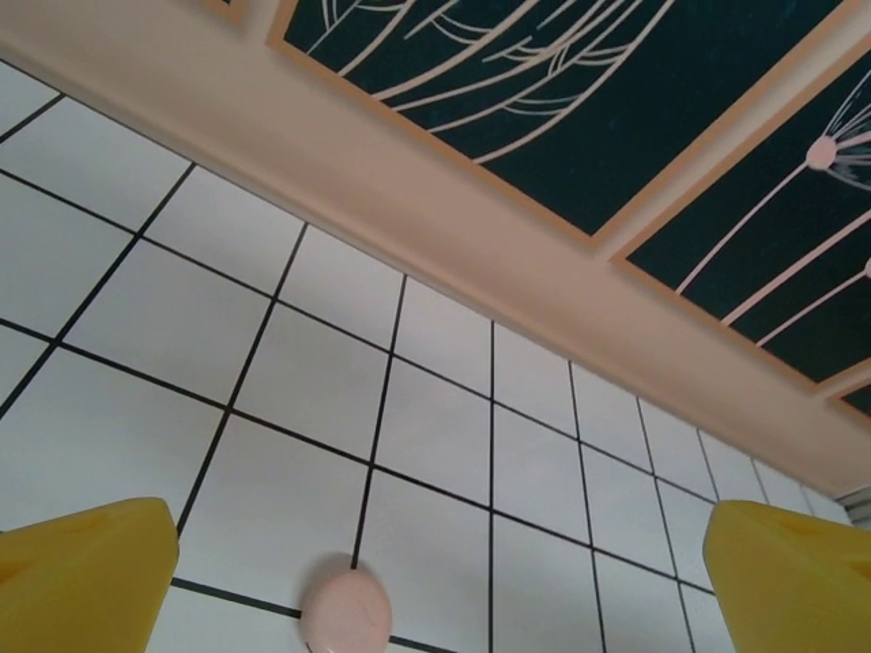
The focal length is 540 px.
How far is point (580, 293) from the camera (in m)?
0.547
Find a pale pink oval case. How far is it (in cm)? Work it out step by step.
Pixel: (346, 618)
Edge pixels: (302, 611), (391, 611)
Span in the image = 391 - 302 = 89 px
True span ≈ 4.8 cm
Depth = focal length * true span / span in the image = 540 * 4.8 / 89 = 29.1 cm
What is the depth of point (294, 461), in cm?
33.4
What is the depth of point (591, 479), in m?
0.476
